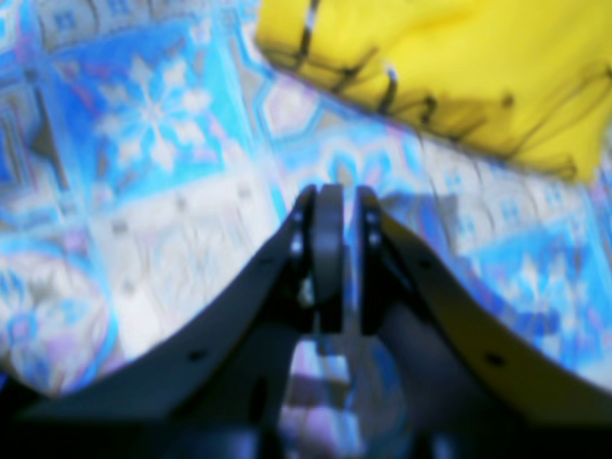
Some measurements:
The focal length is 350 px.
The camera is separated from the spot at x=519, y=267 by 7.4 in.
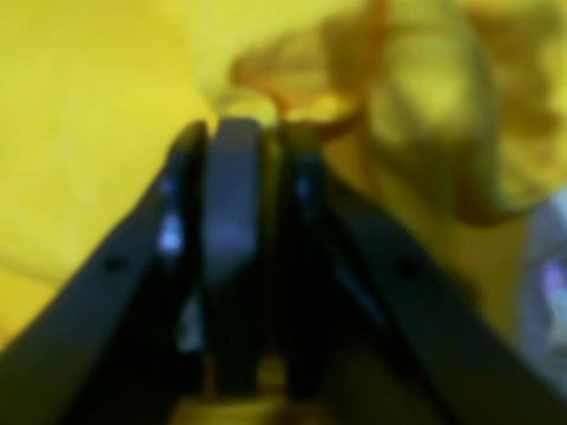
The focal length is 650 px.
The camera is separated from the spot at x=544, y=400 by 2.5 in.
